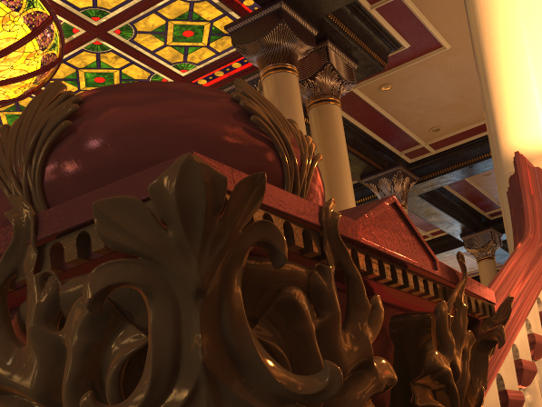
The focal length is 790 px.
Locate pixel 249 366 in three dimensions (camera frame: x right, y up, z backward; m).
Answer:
(-0.01, -0.09, -0.44)

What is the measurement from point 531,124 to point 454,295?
5.68 ft

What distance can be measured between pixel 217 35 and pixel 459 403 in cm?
858

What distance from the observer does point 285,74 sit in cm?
809

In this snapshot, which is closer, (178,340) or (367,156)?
(178,340)

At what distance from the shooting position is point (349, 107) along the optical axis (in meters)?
10.8

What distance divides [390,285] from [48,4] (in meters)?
8.04

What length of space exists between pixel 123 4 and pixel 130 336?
827 cm

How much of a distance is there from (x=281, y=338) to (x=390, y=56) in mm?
9549

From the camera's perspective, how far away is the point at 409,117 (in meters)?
11.2

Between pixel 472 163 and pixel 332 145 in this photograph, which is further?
pixel 472 163

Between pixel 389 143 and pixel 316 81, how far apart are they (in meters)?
3.37

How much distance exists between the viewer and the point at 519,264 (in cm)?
180

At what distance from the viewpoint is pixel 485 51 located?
8.07ft

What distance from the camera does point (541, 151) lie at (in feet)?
7.35

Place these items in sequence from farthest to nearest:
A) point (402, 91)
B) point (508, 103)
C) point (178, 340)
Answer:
point (402, 91) > point (508, 103) > point (178, 340)

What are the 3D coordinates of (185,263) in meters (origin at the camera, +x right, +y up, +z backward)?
(-0.04, -0.03, -0.42)

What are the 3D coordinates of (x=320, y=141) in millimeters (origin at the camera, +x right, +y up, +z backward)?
(508, 629, -8626)

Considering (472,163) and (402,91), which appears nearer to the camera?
(402,91)

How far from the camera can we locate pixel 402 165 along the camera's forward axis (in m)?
11.9

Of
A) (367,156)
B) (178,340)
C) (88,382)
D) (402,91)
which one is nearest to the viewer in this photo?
(178,340)

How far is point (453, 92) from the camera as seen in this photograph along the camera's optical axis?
35.1 ft

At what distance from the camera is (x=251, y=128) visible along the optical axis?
2.16ft
